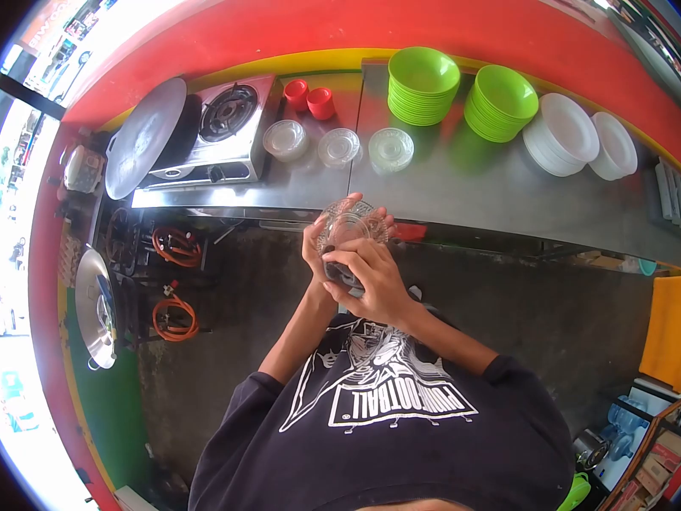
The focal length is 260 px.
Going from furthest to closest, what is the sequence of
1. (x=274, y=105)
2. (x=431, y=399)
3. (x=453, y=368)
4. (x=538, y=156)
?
(x=274, y=105), (x=538, y=156), (x=453, y=368), (x=431, y=399)

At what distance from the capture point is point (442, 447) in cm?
16.8

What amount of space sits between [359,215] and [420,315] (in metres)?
0.178

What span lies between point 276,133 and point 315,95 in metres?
0.159

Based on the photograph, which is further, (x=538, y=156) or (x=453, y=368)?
(x=538, y=156)

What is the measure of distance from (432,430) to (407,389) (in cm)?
6.3

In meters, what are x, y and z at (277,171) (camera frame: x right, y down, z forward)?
(-0.195, -0.256, 0.760)

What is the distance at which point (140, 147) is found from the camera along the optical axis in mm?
761

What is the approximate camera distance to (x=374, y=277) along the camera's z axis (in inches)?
12.75

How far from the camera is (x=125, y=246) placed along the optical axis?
1106mm

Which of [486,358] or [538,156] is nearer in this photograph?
[486,358]

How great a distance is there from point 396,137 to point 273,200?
1.315ft

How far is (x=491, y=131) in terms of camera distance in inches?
21.54

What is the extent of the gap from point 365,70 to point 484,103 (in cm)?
44.0

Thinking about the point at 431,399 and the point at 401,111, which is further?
the point at 401,111

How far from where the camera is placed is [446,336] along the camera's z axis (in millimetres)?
352

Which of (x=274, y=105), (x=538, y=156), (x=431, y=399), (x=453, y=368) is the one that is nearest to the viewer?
(x=431, y=399)

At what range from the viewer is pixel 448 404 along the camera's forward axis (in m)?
0.235

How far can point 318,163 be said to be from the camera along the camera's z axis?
0.748 meters

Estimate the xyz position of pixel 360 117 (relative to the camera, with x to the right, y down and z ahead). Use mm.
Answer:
(61, -456, 778)

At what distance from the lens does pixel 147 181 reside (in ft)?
2.549

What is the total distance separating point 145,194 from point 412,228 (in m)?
1.305

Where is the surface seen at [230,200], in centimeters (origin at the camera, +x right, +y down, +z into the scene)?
(-35.9, -17.9, 78.3)
